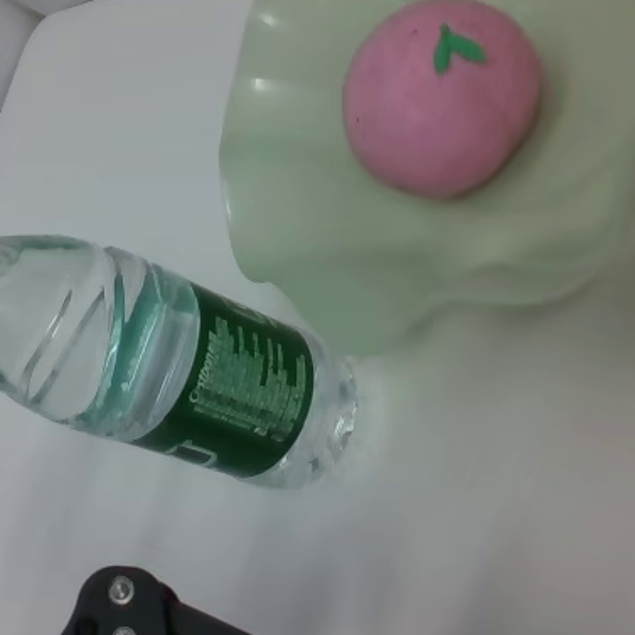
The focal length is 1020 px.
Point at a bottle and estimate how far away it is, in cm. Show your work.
Position in the image: (125, 352)
Edge pixels: (75, 429), (133, 255)
Apparent span = sqrt((133 - 75)**2 + (429 - 255)**2) = 183 px
Real span ~ 5.8 cm
Depth = focal length * real span / apparent span = 1020 * 5.8 / 183 = 32.3 cm
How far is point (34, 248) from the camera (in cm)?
31.1
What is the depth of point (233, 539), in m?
0.403
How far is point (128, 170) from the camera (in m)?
0.570
